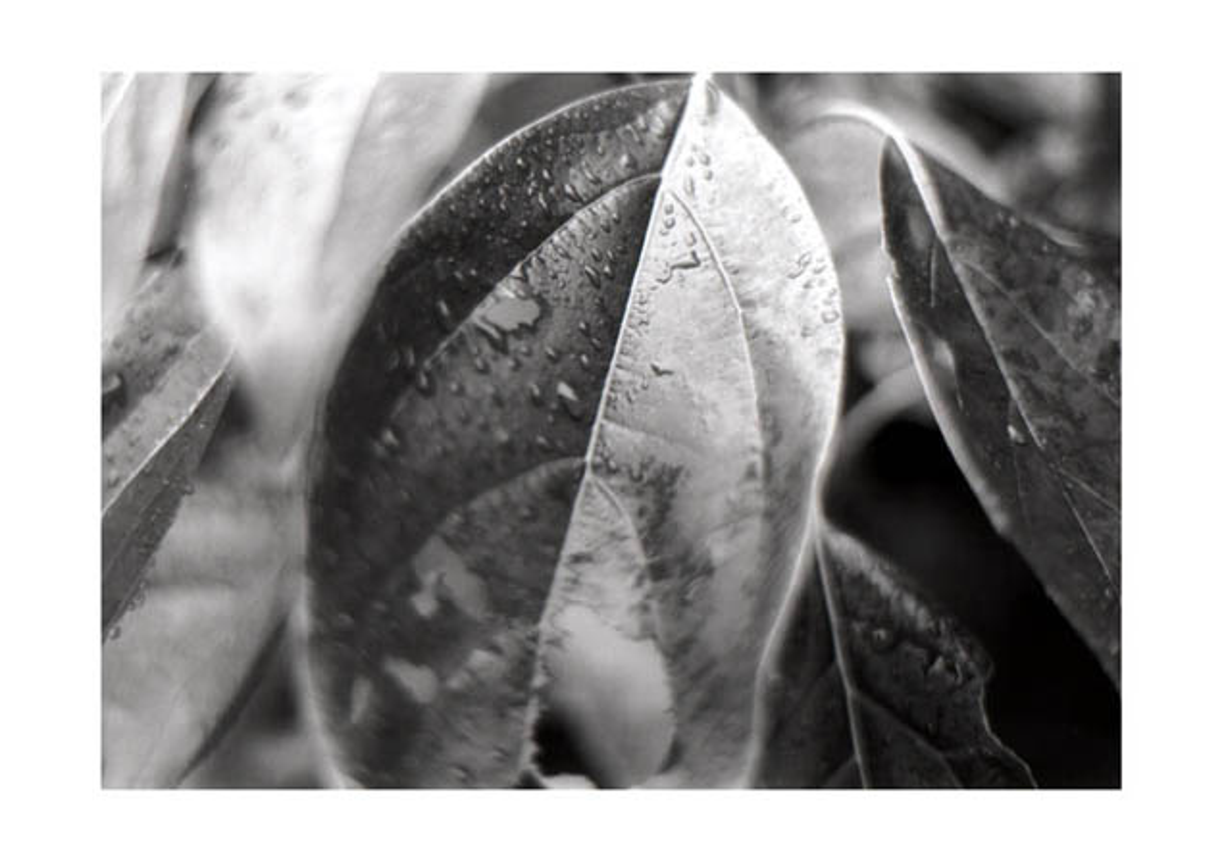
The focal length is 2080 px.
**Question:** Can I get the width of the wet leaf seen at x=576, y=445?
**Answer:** approximately 5 centimetres

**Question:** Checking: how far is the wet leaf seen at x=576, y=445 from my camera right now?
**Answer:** approximately 20 centimetres

